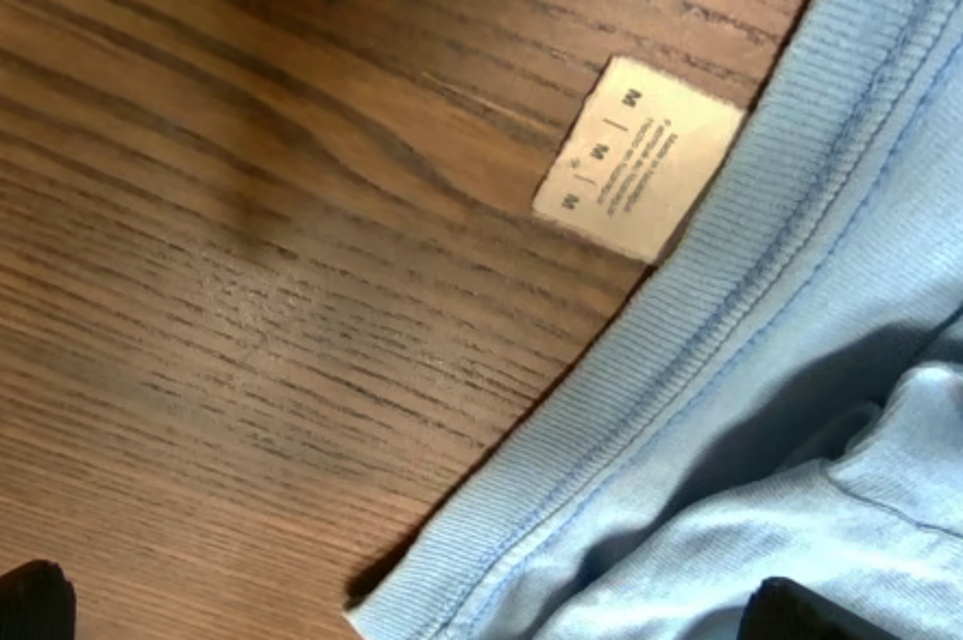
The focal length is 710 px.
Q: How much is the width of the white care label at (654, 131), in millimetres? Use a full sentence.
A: A gripper closing on the white care label at (654, 131) needs an opening of about 23 mm.
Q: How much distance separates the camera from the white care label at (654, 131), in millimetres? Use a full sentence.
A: The distance from the camera to the white care label at (654, 131) is 106 mm.
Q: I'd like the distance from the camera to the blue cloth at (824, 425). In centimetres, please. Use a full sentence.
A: From where the picture was taken, the blue cloth at (824, 425) is about 13.4 cm away.
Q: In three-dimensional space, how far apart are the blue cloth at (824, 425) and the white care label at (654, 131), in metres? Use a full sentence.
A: The 3D distance between the blue cloth at (824, 425) and the white care label at (654, 131) comes to 0.069 m.
